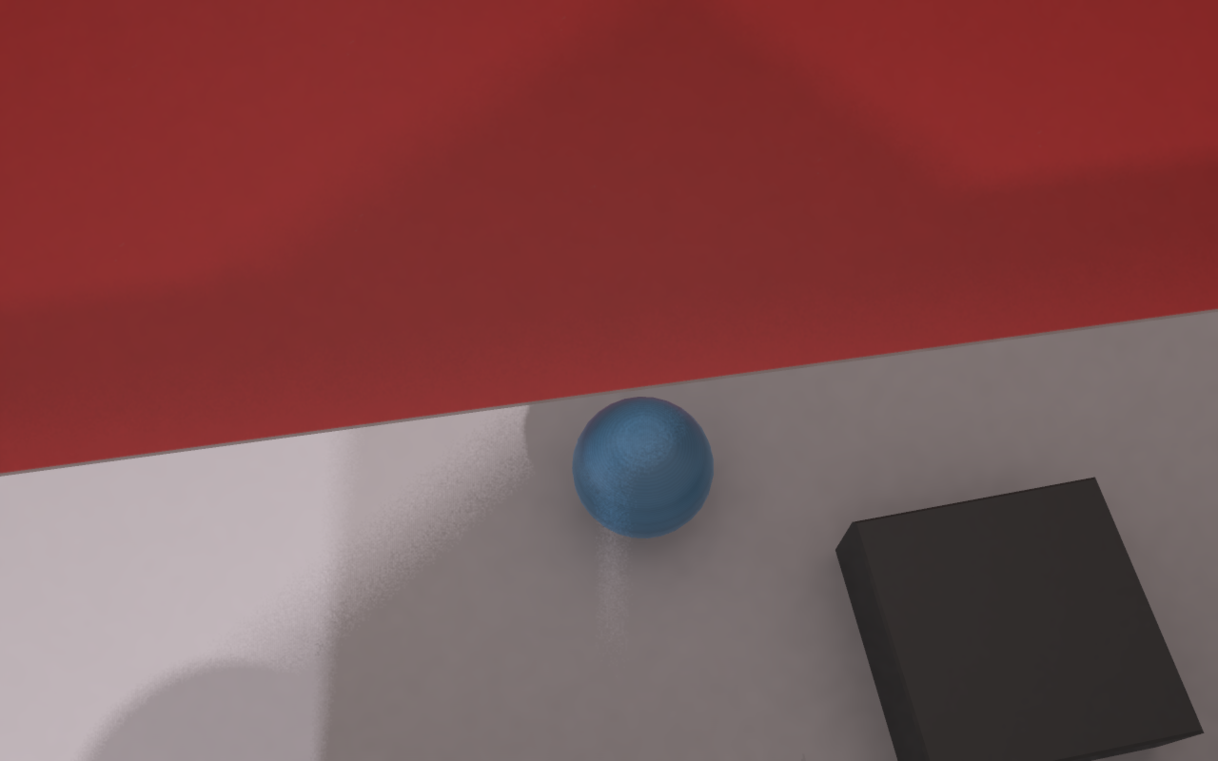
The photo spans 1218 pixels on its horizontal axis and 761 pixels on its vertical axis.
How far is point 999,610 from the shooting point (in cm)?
27.1

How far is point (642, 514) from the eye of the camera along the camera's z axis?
0.28 metres

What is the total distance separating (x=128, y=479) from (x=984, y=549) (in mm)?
247

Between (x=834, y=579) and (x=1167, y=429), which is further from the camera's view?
(x=1167, y=429)

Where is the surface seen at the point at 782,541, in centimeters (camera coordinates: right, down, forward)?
(5.1, 4.7, 30.7)

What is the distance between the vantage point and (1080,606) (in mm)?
272

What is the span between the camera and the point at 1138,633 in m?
0.27

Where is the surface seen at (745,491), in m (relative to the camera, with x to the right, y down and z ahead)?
(0.041, 0.033, 0.314)

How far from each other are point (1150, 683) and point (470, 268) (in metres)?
0.89

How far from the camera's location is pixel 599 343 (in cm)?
104.3

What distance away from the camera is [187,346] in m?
1.04

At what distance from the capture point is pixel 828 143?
1155 millimetres

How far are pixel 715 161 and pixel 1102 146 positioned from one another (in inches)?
16.74

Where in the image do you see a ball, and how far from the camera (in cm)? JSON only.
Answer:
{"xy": [642, 467], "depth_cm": 27.6}

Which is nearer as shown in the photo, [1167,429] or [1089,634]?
[1089,634]

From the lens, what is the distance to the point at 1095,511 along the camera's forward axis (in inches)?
11.15

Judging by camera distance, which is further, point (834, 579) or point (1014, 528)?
point (834, 579)
